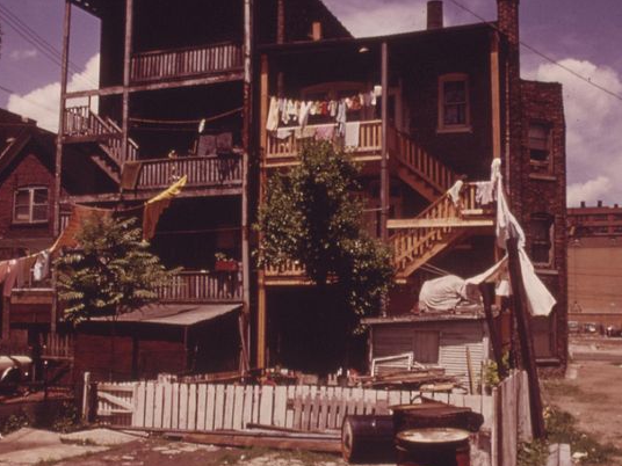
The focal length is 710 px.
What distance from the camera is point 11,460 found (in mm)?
11372

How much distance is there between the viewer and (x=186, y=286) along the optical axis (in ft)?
74.9

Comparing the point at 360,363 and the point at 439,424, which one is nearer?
the point at 439,424

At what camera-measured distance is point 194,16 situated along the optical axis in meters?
26.0

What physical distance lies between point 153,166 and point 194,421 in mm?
11762

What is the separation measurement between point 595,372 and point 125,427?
24262 millimetres

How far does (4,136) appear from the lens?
41301mm

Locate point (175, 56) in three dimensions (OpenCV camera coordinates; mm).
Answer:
(-4686, -6102, 24232)

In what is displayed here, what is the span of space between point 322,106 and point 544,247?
11555 millimetres

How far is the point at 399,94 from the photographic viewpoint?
24.8 m

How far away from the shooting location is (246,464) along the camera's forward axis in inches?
453

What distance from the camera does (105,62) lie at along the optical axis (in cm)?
2682

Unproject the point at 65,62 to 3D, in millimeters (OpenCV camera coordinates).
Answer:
(-8768, -6118, 24668)

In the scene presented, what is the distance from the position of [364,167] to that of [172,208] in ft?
23.4

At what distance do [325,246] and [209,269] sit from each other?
6.62m

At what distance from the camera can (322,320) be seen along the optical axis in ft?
71.0

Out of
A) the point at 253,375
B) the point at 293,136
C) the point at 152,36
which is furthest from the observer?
the point at 152,36

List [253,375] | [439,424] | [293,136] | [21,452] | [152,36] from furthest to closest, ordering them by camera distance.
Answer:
[152,36], [293,136], [253,375], [21,452], [439,424]

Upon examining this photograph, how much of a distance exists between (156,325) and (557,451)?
11551mm

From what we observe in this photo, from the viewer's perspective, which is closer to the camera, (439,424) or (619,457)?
(439,424)

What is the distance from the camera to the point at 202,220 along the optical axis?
24691 millimetres

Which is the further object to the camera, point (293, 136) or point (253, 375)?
point (293, 136)

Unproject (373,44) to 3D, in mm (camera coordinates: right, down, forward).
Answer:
(1901, -5925, 22795)
